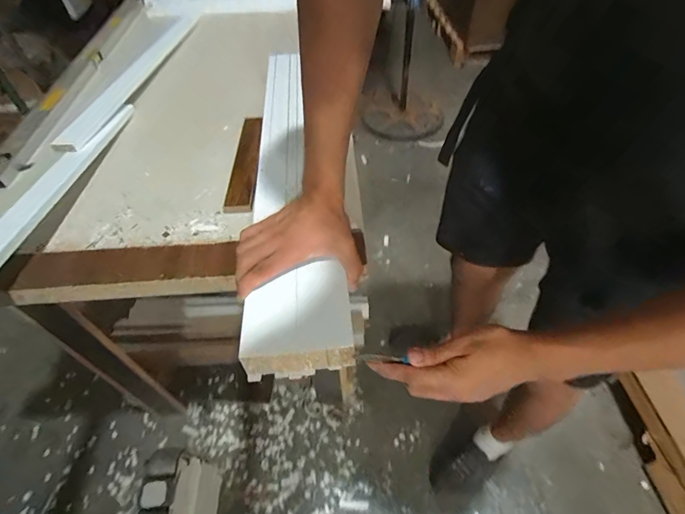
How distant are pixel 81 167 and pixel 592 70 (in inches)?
32.65

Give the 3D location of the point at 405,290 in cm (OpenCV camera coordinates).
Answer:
(24.2, 12.9, 147.6)

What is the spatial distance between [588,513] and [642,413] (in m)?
0.305

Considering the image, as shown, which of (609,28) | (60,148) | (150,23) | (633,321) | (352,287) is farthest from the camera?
(150,23)

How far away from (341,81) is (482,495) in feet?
3.588

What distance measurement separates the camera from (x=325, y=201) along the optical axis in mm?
477

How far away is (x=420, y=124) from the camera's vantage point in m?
2.124

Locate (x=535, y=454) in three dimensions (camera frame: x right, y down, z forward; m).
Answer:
(0.540, 0.552, 1.070)

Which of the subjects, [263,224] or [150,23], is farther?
[150,23]

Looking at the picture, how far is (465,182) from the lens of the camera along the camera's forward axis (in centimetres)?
63.0

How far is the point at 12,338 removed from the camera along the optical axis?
1.362 metres

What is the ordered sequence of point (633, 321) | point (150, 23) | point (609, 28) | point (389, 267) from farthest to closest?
1. point (389, 267)
2. point (150, 23)
3. point (609, 28)
4. point (633, 321)

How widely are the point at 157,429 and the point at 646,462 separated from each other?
1404 millimetres

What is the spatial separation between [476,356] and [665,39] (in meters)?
0.480

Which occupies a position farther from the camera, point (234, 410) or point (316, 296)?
point (234, 410)

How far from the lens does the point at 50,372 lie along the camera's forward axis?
1.363 metres

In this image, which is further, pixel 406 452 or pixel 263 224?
pixel 406 452

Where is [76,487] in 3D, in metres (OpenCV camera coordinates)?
(-0.752, 0.651, 1.082)

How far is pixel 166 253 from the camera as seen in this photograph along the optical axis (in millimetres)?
565

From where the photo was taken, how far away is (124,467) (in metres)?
1.111

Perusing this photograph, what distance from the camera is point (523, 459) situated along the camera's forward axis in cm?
106.4

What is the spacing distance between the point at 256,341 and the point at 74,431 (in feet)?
3.775

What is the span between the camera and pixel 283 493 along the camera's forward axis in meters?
1.071
